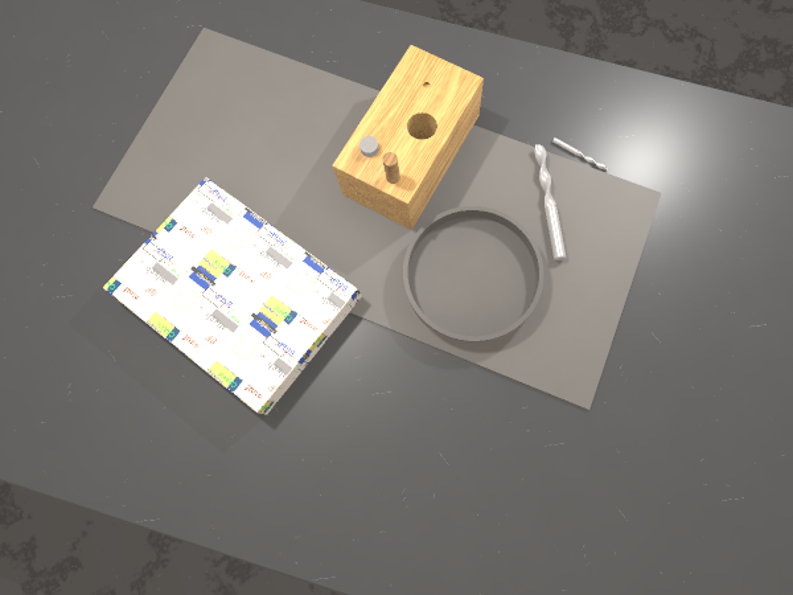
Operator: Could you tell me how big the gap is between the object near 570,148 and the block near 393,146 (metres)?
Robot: 0.087m
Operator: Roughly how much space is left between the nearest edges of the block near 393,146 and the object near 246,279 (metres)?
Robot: 0.076m
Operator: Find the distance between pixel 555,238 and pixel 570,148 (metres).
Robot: 0.112m
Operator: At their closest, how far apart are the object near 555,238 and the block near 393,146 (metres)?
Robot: 0.073m
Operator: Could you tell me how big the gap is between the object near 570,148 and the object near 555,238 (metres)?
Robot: 0.015m
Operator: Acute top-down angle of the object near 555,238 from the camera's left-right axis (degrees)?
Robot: 84 degrees
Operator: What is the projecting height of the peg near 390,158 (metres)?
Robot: 0.036m
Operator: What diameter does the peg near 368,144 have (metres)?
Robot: 0.018m
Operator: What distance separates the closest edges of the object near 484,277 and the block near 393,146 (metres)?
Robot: 0.012m
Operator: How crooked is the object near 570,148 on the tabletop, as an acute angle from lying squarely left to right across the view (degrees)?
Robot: 34 degrees
